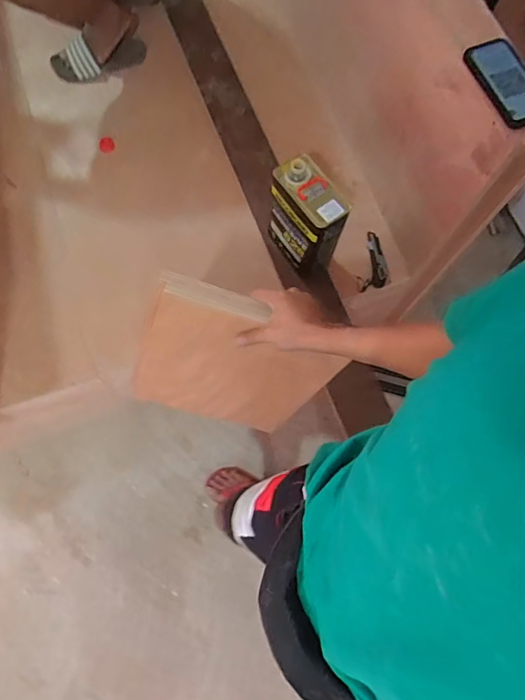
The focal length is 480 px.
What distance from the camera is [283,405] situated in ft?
2.95

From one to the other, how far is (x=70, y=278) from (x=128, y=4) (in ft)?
2.82

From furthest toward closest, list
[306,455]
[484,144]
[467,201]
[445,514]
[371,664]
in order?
[306,455] > [467,201] > [484,144] > [371,664] > [445,514]

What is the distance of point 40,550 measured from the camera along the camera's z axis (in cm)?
137.0

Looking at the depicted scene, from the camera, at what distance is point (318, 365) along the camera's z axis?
0.78 metres

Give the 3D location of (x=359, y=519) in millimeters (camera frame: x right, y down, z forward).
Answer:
(76, 135, 391)

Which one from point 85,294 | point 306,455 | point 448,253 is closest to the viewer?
point 448,253

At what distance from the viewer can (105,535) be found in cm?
138.7

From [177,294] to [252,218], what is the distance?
0.61 metres

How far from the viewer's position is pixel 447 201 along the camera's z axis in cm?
98.1

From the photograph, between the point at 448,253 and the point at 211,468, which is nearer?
the point at 448,253

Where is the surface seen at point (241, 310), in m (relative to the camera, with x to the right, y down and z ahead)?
(-0.032, -0.058, 0.692)

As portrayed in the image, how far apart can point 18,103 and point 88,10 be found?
314mm

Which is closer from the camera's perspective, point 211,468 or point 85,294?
point 85,294

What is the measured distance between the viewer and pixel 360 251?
4.147 feet

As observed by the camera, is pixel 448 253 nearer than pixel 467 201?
No

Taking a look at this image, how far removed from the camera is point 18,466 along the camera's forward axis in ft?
4.54

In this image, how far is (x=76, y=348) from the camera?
1134mm

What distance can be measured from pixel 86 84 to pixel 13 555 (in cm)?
136.4

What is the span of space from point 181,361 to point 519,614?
67.5 cm

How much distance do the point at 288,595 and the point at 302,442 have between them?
3.067 feet

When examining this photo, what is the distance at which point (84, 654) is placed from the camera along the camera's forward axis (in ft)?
4.30

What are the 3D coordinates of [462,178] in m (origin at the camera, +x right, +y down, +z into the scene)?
(0.365, -0.317, 0.915)
